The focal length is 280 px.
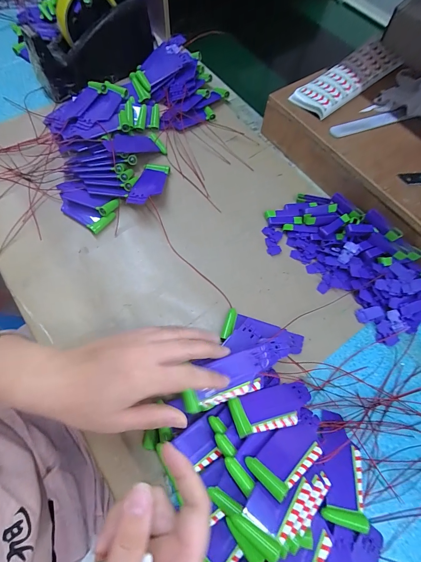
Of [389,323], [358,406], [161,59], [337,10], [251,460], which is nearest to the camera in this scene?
[251,460]

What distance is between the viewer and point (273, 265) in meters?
0.36

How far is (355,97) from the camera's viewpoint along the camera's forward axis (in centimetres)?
39.3

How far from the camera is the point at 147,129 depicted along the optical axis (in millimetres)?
431

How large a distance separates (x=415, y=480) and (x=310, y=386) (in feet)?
0.40

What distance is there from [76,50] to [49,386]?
1.543 feet

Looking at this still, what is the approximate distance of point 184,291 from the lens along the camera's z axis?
34.0 cm

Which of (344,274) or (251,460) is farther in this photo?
(344,274)

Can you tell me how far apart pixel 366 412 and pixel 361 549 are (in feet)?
0.36

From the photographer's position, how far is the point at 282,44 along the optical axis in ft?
1.99

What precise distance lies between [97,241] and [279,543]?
346mm

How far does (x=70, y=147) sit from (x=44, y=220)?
115 mm

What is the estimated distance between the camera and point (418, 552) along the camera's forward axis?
25.0cm

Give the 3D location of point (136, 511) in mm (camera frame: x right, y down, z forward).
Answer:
(-44, 138, 169)

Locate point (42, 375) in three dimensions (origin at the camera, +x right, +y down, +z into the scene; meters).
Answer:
(-0.131, 0.074, 0.221)

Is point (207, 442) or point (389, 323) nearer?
point (207, 442)

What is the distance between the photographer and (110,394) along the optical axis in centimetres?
21.6

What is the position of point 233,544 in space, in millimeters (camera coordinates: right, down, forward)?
(19, 215, 231)

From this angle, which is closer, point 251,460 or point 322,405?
point 251,460

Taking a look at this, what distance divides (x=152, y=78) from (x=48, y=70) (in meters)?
0.15

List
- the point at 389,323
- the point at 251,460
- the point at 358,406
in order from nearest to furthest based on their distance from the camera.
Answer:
the point at 251,460 < the point at 358,406 < the point at 389,323

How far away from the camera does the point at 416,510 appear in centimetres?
26.0

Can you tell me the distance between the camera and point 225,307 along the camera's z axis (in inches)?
13.02
